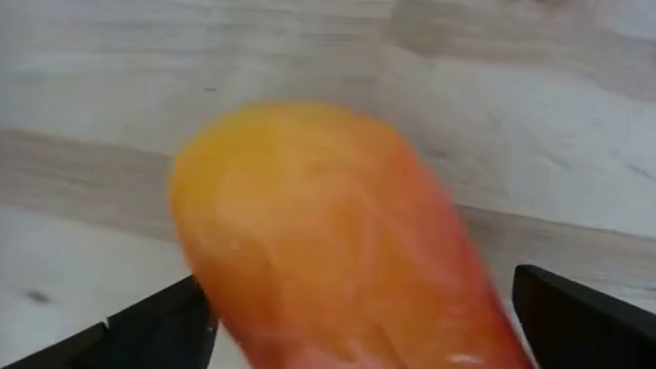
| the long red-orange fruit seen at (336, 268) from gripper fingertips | 1.7 in. |
